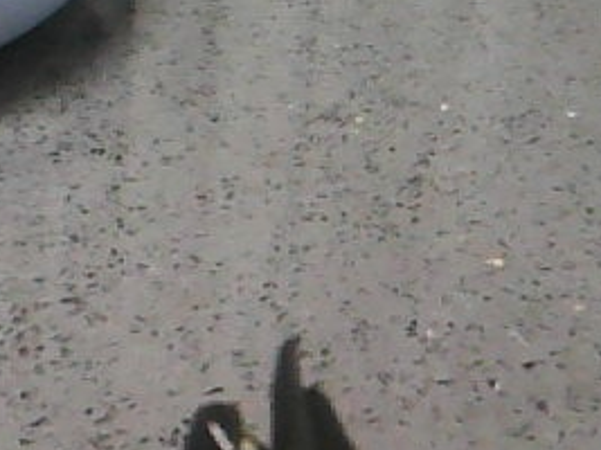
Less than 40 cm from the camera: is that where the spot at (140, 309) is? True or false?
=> True.
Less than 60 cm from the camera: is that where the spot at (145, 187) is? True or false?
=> True.
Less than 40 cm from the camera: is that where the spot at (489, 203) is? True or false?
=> True.
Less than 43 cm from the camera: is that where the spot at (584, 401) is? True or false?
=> True.
